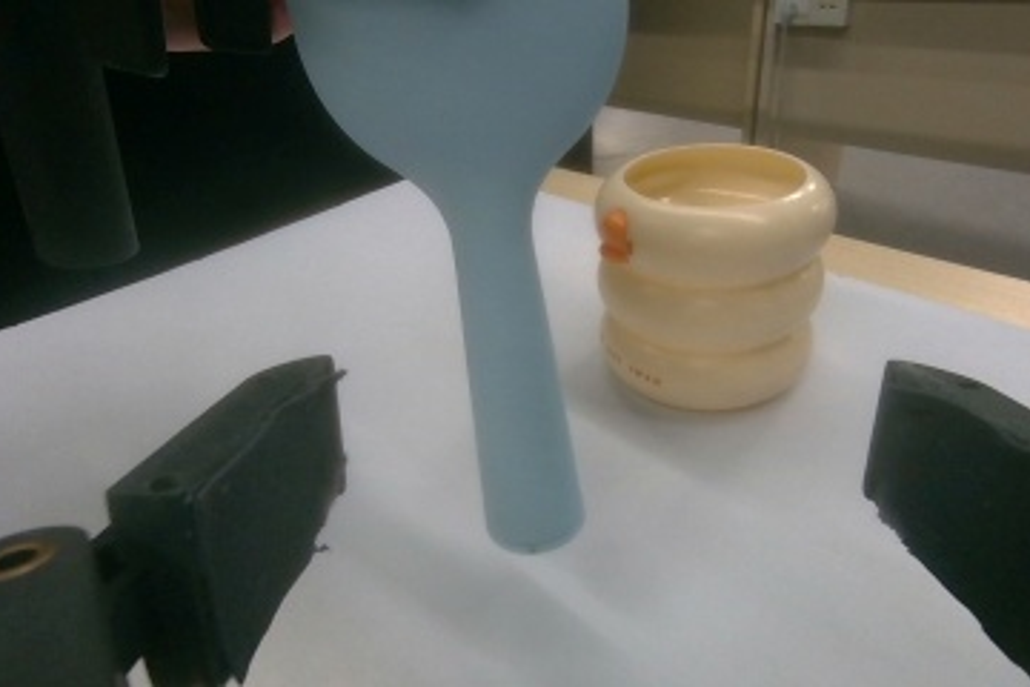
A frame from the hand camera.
**Question:** How wide do my fingers need to spread to hold the cup?
**Answer:** about 0.097 m

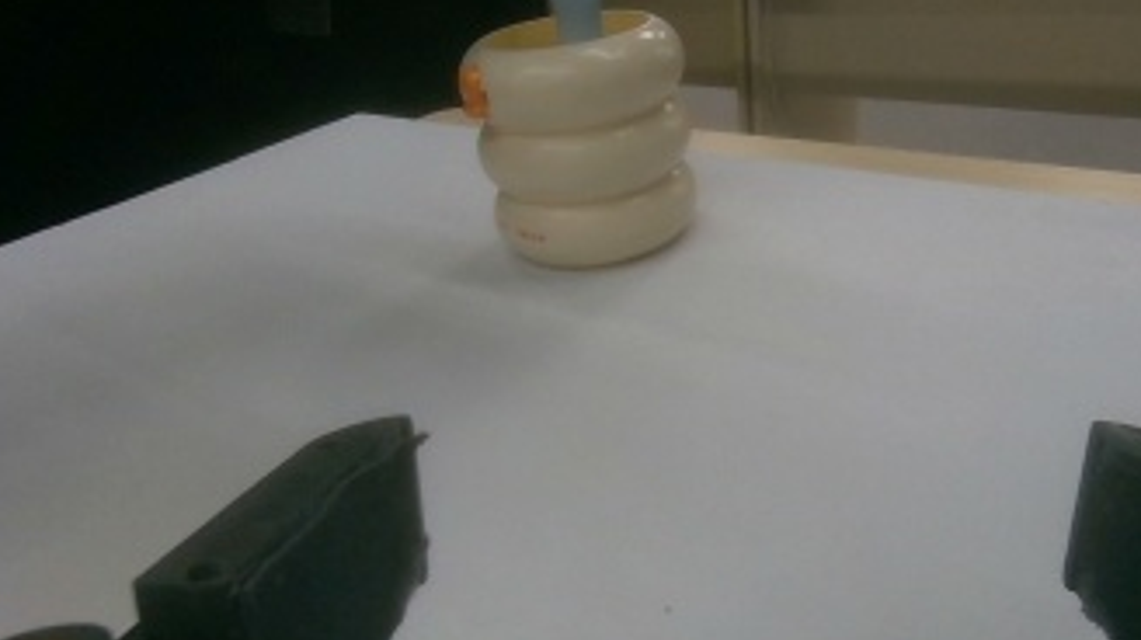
**Question:** How wide do my fingers need to spread to hold the small cream ringed pot?
**Answer:** about 0.094 m

